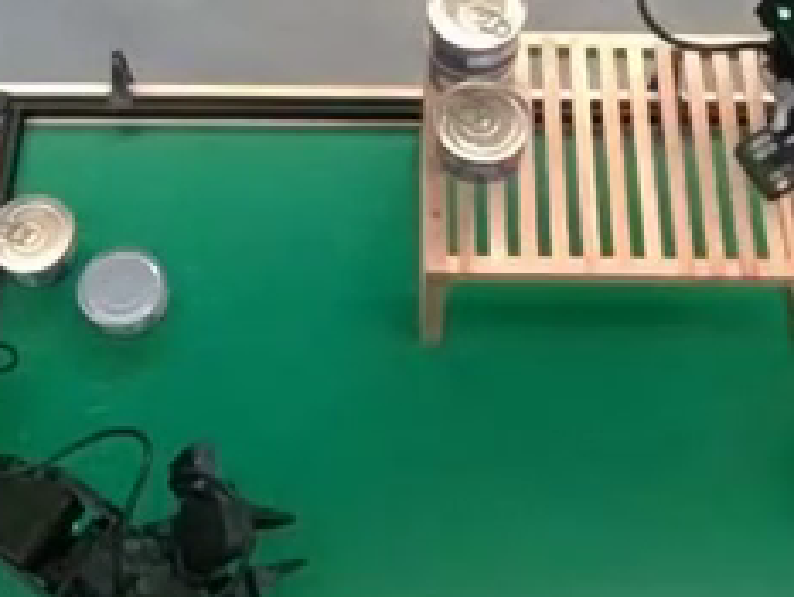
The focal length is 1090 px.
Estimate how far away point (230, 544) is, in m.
0.825
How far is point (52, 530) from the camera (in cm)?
79.4
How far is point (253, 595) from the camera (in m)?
0.881
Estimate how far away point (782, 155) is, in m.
0.865
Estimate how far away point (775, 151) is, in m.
0.866
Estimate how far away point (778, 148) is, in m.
0.865
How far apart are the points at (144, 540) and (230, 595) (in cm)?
8.4
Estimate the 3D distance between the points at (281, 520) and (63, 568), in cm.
21.5
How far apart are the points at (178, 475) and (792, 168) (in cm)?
56.4
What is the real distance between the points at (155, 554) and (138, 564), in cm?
7.0
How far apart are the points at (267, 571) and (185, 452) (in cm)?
12.1
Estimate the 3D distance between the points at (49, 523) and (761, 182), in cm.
60.7
